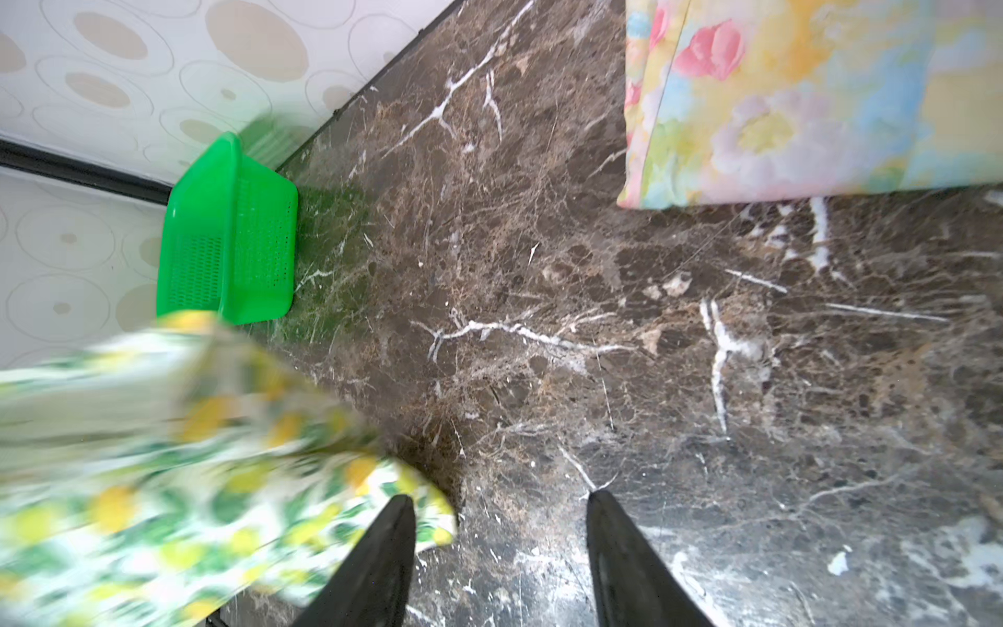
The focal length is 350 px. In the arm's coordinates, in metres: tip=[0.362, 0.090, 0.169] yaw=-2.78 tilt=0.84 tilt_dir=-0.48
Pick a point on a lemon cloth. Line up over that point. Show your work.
Lemon cloth: at (193, 479)
Where the gripper would land: (653, 427)
Gap right in the image: about -0.187 m
Gap up in the image: about -0.022 m
Image right, in the arm's axes = (cos(yaw), sin(yaw)) = (cos(-2.78), sin(-2.78)) = (-0.935, -0.354)
Image up, in the arm's axes = (-sin(yaw), cos(yaw)) = (0.354, -0.935)
Move = gap right * image right + gap up * image up = -0.187 * (-0.935, -0.354) + (-0.022) * (0.354, -0.935) = (0.167, 0.087) m
Goal = tip + move = (0.362, 0.090) + (0.167, 0.087) = (0.529, 0.177) m
Distance to move = sqrt(0.167^2 + 0.087^2) = 0.188 m
Lined up already (within 0.02 m)? 0.188 >= 0.02, so no
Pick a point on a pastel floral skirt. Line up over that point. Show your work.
Pastel floral skirt: at (789, 99)
Where the gripper would land: (653, 427)
Gap right in the image: about 0.077 m
Gap up in the image: about 0.159 m
Image right, in the arm's axes = (cos(yaw), sin(yaw)) = (cos(-2.78), sin(-2.78)) = (-0.935, -0.354)
Image up, in the arm's axes = (-sin(yaw), cos(yaw)) = (0.354, -0.935)
Move = gap right * image right + gap up * image up = 0.077 * (-0.935, -0.354) + 0.159 * (0.354, -0.935) = (-0.016, -0.176) m
Goal = tip + move = (0.362, 0.090) + (-0.016, -0.176) = (0.346, -0.086) m
Distance to move = sqrt((-0.016)^2 + (-0.176)^2) = 0.177 m
Lined up already (within 0.02 m)? 0.177 >= 0.02, so no
